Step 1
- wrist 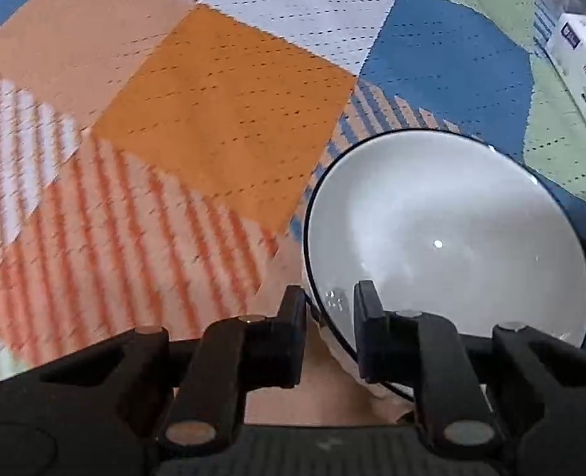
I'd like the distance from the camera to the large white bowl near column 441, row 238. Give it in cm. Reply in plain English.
I'd estimate 20.6 cm.
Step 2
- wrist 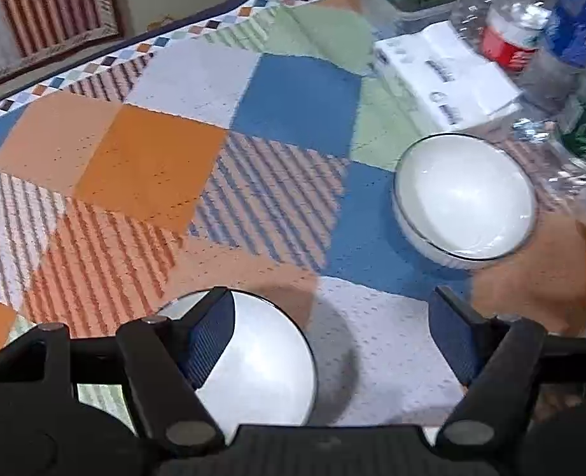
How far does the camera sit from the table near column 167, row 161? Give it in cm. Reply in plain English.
Approximately 43.2 cm.
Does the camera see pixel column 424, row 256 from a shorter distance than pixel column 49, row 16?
yes
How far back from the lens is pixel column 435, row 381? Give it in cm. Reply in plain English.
I'd estimate 34.1 cm.
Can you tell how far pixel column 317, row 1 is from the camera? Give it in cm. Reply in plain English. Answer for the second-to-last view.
I'd say 31.0 cm.
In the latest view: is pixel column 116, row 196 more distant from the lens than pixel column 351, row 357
yes
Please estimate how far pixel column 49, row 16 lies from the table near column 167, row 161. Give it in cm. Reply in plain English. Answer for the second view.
Roughly 89.8 cm in a straight line.
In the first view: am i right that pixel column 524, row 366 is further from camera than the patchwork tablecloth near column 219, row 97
no
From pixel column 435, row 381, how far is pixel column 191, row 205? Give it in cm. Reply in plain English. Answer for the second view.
Roughly 25.0 cm.
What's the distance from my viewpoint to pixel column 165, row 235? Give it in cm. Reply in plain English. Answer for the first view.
22.7 cm or so.
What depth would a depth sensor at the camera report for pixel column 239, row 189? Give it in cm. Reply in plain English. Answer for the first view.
Somewhere near 24.3 cm.
